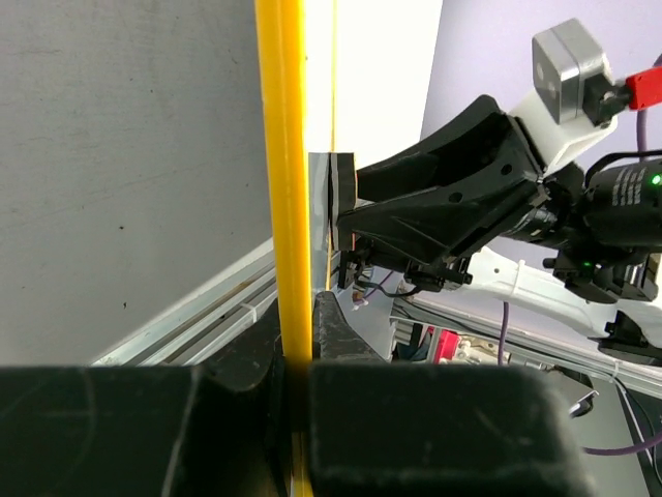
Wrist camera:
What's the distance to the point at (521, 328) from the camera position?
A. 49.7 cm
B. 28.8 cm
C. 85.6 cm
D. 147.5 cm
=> C
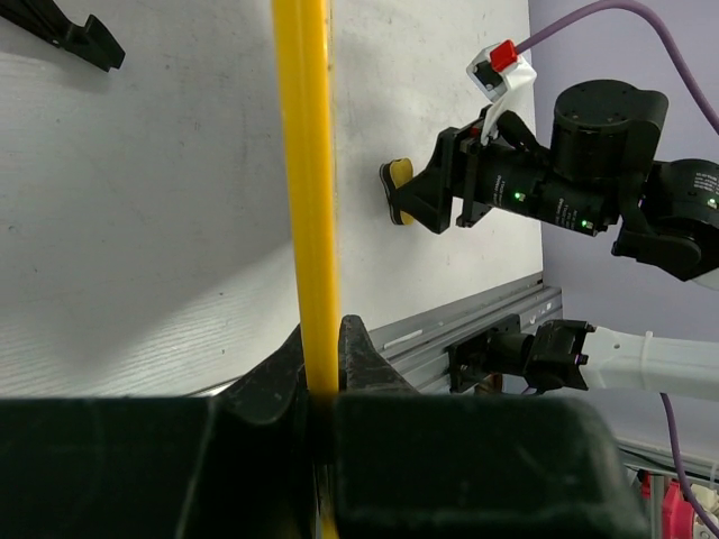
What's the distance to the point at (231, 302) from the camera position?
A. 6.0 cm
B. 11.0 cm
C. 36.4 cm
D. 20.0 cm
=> C
